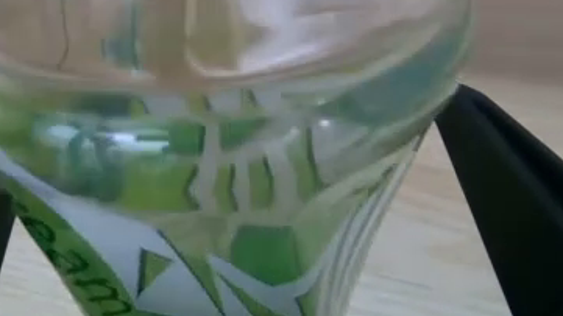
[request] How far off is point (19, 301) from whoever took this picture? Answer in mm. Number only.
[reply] 187
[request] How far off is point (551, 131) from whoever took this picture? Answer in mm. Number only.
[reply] 260
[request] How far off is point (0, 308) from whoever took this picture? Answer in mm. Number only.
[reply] 185
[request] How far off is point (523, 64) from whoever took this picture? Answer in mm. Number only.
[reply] 297
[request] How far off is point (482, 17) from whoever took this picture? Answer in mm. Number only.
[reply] 332
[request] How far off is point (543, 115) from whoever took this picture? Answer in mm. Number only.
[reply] 268
